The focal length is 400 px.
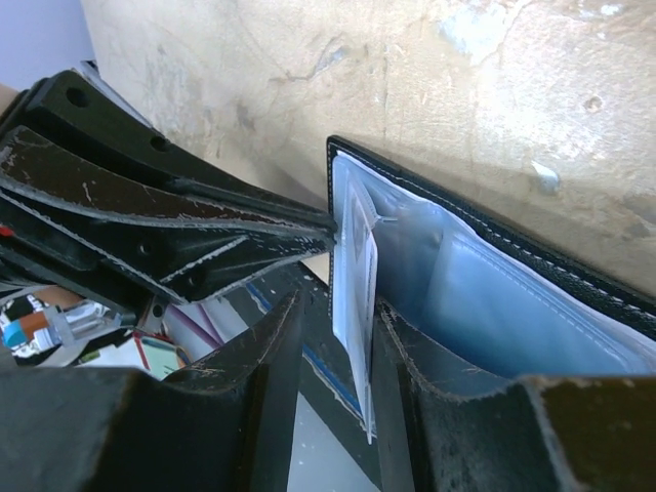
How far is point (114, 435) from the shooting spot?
32 mm

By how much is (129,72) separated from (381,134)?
362 millimetres

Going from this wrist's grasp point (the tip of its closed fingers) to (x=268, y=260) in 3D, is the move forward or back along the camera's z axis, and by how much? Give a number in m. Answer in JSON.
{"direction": "forward", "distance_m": 0.037}

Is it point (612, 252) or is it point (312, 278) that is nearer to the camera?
point (612, 252)

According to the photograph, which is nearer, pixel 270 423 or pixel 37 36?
pixel 270 423

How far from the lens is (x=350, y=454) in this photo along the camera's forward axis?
0.873 ft

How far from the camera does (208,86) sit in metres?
0.267

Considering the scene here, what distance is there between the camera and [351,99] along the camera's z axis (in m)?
0.164

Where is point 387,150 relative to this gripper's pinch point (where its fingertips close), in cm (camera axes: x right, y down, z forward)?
(2.2, -5.8, 0.7)

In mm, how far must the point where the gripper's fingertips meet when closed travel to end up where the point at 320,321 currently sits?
100

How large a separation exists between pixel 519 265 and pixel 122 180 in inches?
5.45

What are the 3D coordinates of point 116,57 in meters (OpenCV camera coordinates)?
(-0.236, -0.208, 0.427)

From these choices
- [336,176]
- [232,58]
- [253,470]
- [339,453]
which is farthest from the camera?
[339,453]

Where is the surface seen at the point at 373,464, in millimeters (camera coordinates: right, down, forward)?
(23, 129, 242)

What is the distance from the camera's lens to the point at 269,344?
0.304ft

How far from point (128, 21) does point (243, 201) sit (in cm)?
30.4

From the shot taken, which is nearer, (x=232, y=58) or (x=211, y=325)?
(x=232, y=58)

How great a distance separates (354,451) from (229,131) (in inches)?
8.82

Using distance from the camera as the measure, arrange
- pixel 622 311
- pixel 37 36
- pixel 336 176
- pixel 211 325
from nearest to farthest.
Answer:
1. pixel 622 311
2. pixel 336 176
3. pixel 211 325
4. pixel 37 36

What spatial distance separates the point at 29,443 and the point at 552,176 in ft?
0.397

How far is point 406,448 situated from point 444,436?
0.015 metres

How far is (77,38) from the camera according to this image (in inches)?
20.48

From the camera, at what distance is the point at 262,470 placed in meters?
0.075

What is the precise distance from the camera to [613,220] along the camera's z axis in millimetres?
102

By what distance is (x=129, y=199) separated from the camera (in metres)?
0.148

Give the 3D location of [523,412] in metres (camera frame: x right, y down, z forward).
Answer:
(0.015, 0.013, 0.033)

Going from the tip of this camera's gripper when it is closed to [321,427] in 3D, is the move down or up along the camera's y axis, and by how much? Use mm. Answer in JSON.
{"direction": "down", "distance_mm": 110}
